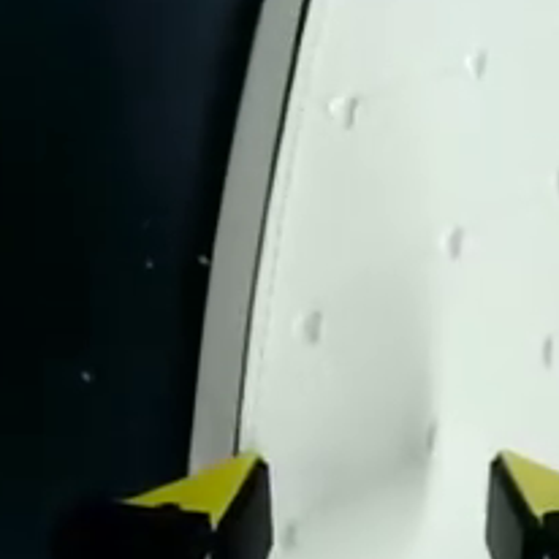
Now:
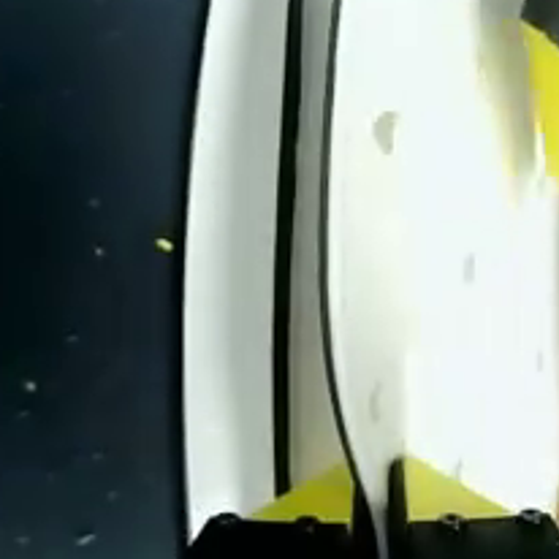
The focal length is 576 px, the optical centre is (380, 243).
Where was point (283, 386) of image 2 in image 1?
hidden
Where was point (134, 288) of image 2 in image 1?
[176, 295]
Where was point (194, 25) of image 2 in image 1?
[230, 72]
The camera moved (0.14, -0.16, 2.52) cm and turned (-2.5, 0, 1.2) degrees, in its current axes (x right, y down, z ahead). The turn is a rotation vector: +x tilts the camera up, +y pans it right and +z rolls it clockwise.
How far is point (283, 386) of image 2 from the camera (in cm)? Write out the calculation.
In image 1: hidden, so can't triangulate
Depth by eye ≈ 14.0 cm
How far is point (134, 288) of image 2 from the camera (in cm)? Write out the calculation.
In image 1: (176, 295)
Lens distortion: too large to triangulate
Depth by eye ≈ 12.2 cm
